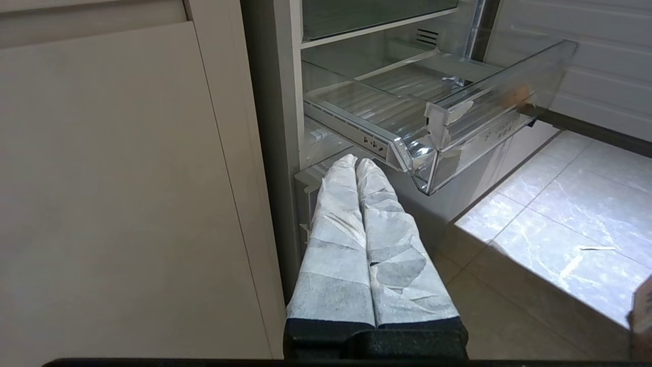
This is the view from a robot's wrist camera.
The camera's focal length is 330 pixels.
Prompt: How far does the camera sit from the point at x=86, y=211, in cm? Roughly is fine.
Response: Roughly 42cm

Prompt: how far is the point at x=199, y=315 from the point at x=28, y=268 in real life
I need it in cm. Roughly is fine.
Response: Roughly 34cm

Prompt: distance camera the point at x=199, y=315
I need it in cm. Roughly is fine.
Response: Roughly 69cm

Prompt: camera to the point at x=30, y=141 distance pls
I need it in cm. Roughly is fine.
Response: Roughly 35cm

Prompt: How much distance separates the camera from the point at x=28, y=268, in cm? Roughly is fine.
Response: Roughly 41cm

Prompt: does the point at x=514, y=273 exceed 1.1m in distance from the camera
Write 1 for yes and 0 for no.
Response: 1

